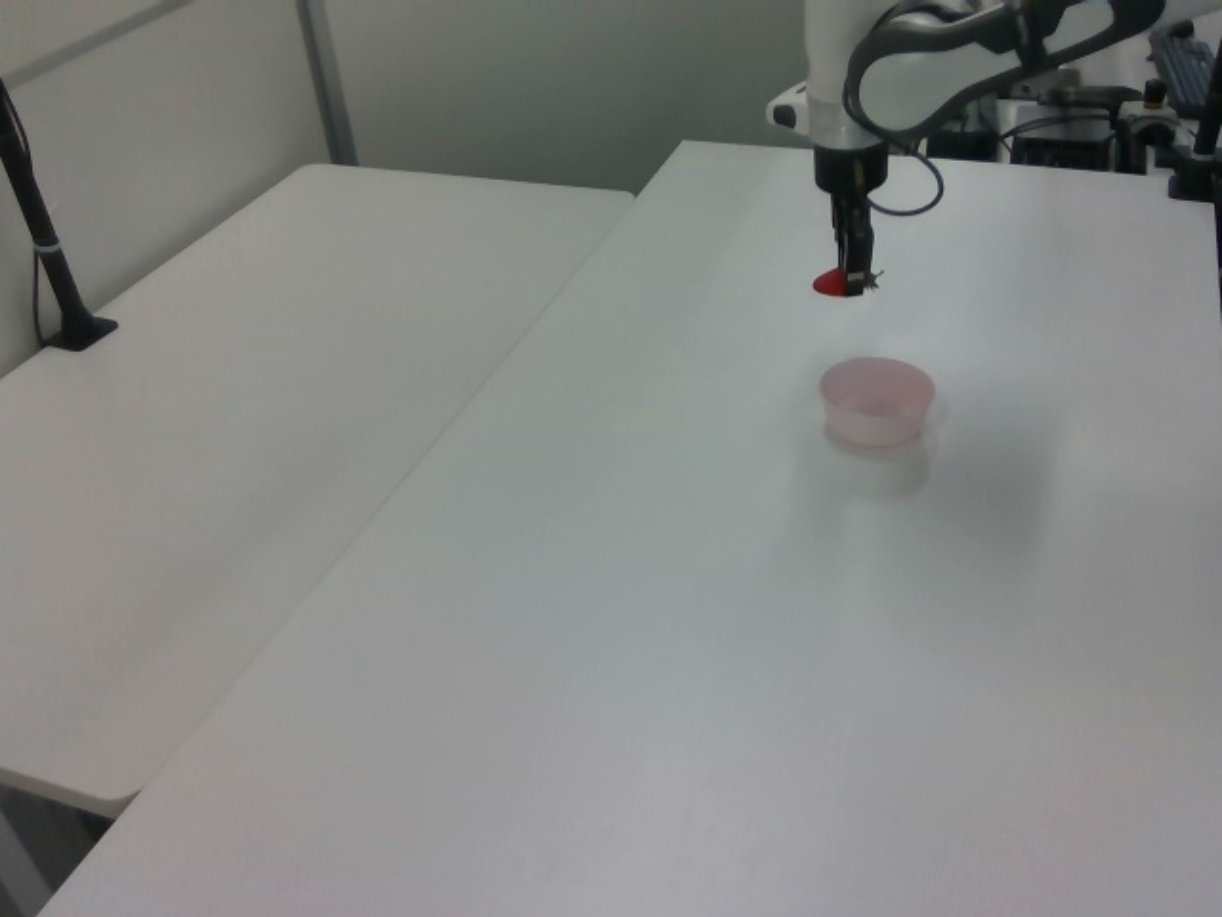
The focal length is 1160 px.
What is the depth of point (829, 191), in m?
1.190
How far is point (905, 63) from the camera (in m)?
0.972
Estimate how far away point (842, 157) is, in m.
1.158
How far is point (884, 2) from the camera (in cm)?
105.4
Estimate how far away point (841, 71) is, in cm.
109.6
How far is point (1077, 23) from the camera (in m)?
0.907
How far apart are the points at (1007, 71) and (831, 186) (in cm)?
25.8
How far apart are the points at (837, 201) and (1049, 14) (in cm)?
34.8
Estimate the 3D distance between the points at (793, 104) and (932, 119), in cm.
20.3
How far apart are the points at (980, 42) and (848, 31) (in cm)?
15.8
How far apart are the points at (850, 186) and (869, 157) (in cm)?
3.4
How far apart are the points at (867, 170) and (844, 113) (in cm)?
7.1
